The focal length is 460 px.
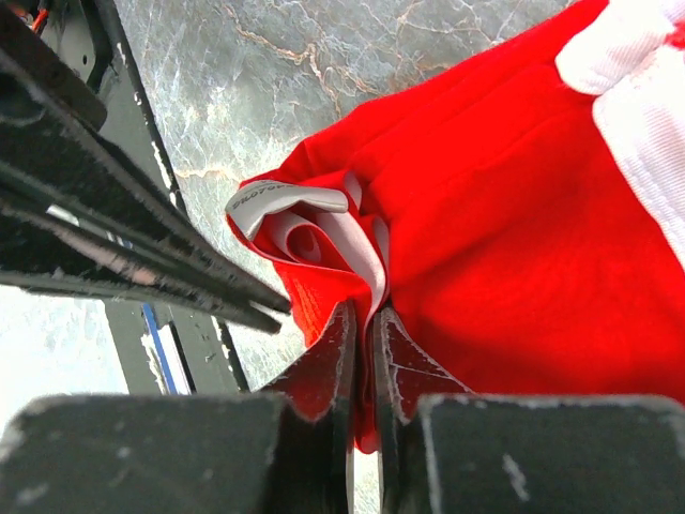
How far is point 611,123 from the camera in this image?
82mm

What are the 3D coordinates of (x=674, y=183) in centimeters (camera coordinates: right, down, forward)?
(5.9, -1.3, 7.8)

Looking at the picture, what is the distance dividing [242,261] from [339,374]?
5.48 inches

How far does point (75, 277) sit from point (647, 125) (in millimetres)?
113

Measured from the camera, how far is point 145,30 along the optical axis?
25.7cm

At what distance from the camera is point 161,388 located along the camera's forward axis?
272 millimetres

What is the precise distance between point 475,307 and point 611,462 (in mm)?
94

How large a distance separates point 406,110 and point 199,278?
72 millimetres

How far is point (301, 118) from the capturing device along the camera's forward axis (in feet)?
0.60

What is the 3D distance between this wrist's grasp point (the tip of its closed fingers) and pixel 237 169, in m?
0.10

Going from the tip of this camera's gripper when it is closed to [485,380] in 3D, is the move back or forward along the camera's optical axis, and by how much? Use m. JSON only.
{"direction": "back", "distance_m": 0.023}

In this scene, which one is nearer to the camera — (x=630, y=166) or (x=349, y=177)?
(x=630, y=166)

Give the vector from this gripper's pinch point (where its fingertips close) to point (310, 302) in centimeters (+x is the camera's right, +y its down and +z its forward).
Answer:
(-1.8, -0.3, 0.1)

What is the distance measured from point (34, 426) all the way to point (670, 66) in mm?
97

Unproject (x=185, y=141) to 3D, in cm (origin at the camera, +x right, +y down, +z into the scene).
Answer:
(-7.9, -5.8, 24.0)

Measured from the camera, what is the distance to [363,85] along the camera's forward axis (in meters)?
0.16

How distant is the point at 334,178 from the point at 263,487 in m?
0.11

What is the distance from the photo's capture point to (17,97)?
87 mm

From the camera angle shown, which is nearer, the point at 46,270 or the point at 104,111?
the point at 46,270

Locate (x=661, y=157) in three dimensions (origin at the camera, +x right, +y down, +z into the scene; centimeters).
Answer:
(5.7, -1.8, 7.8)

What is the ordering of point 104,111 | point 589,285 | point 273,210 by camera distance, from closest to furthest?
point 589,285
point 273,210
point 104,111

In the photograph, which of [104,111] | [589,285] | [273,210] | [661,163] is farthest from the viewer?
[104,111]

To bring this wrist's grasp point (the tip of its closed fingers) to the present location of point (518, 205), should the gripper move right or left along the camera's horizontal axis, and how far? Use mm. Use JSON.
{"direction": "right", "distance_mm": 35}

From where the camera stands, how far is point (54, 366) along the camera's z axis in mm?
402

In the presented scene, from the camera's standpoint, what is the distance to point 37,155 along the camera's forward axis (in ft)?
0.30

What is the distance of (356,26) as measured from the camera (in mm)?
160
